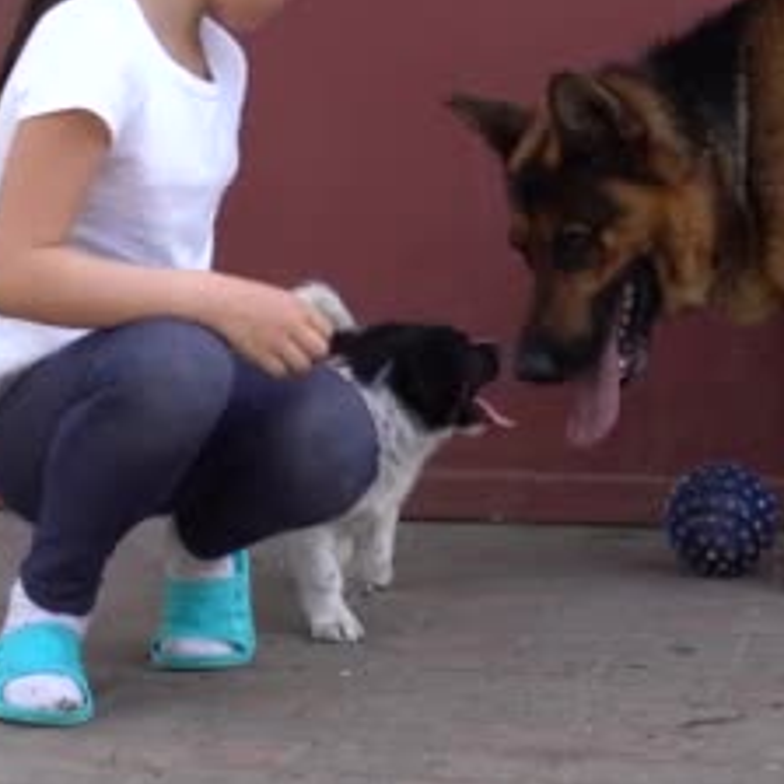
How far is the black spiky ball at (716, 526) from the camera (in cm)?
567.6
